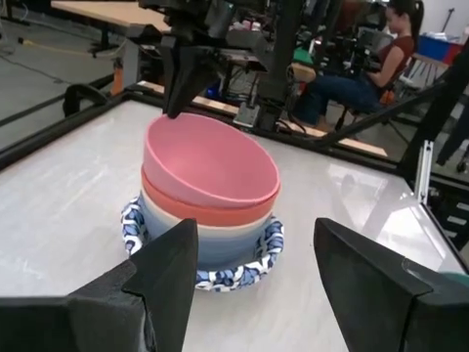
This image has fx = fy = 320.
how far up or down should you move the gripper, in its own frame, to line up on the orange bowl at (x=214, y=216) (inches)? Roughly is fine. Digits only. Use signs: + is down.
3
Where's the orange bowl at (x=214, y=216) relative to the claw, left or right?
left
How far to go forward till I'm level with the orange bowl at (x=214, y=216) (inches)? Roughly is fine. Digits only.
6
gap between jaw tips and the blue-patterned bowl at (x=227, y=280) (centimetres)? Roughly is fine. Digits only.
21
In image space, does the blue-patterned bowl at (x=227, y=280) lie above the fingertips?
no
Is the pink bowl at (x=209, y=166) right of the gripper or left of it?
left
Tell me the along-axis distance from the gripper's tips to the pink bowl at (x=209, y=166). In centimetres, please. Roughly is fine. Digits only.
26
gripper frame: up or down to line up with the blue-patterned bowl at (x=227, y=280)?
down
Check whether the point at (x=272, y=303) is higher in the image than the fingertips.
no
